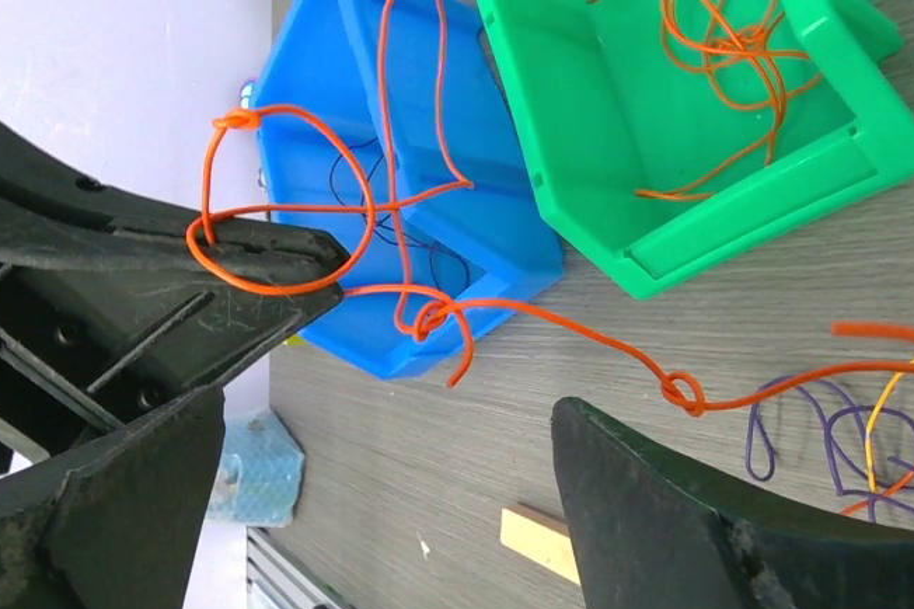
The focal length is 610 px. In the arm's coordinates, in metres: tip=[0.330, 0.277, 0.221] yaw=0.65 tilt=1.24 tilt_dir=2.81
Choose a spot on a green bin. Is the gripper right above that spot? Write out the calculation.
Green bin: at (781, 211)
Going straight down, the gripper lands at: (786, 387)
Gap right in the picture: about 0.016 m
Gap up in the picture: about 0.068 m
Picture right, in the arm's axes = (cos(yaw), sin(yaw)) = (cos(0.65), sin(0.65)) = (0.796, 0.605)
Picture up, in the arm's axes = (-sin(yaw), cos(yaw)) = (-0.605, 0.796)
Move = gap right * picture right + gap up * picture up = 0.016 * (0.796, 0.605) + 0.068 * (-0.605, 0.796) = (-0.028, 0.064) m
Target = tip + move = (0.330, 0.277) + (-0.028, 0.064) = (0.302, 0.341) m
Length of the move = sqrt((-0.028)^2 + 0.064^2) = 0.070 m
Lined up (within 0.02 m)? 0.070 >= 0.02, so no
